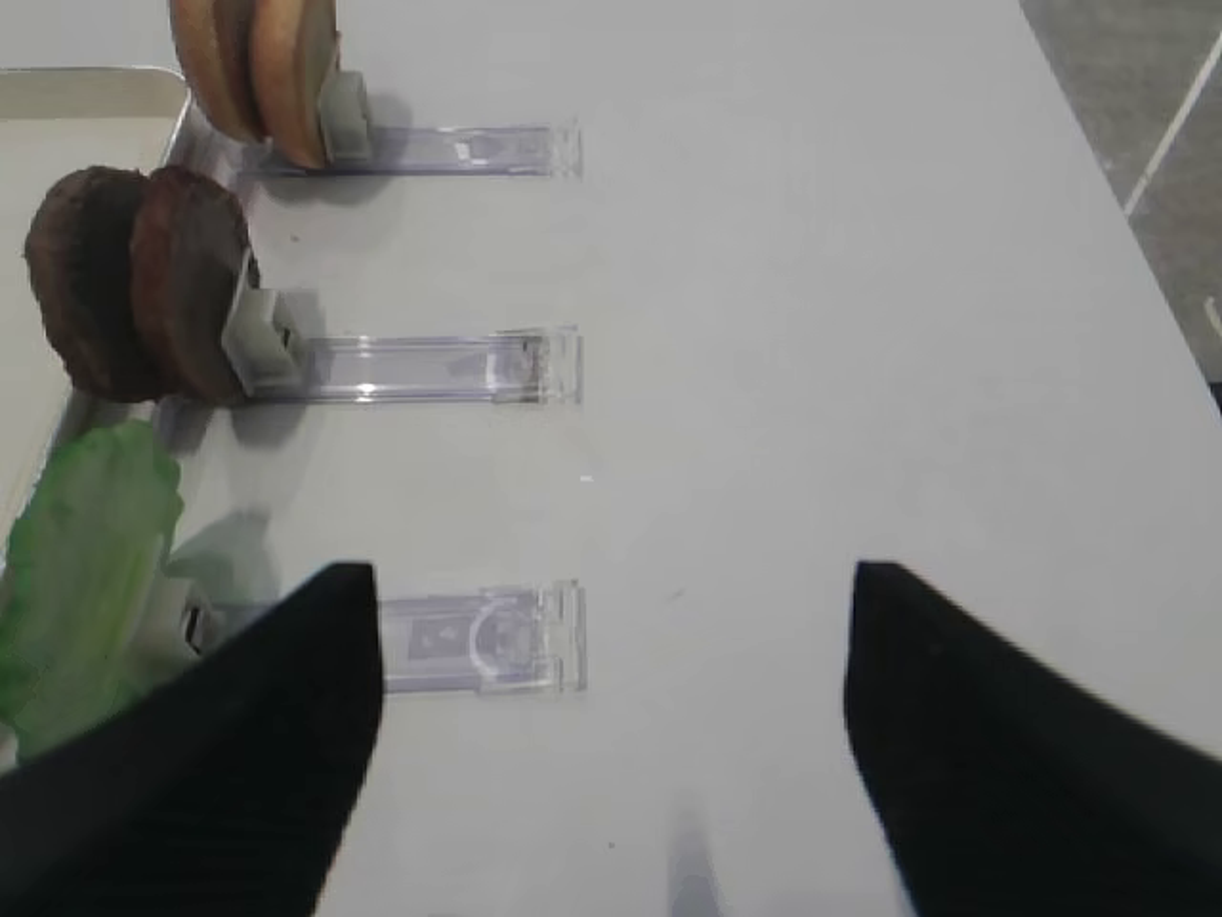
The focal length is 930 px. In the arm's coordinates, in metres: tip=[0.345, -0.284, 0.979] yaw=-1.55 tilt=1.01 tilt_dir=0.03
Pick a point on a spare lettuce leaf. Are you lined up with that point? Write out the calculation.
Spare lettuce leaf: pixel (86, 575)
Spot straight below the gripper: (617, 903)
Gap right in the picture: about -0.151 m
Gap up in the picture: about 0.072 m
Picture right, in the arm's axes = (cos(yaw), sin(yaw)) = (cos(-1.55), sin(-1.55)) = (0.021, -1.000)
Picture up, in the arm's axes = (-sin(yaw), cos(yaw)) = (1.000, 0.021)
Move = gap right * picture right + gap up * picture up = -0.151 * (0.021, -1.000) + 0.072 * (1.000, 0.021) = (0.069, 0.153) m
Target = tip + move = (0.345, -0.284) + (0.069, 0.153) = (0.414, -0.131) m
Length of the move = sqrt(0.069^2 + 0.153^2) = 0.168 m
Lined up (within 0.02 m)? 0.168 >= 0.02, so no
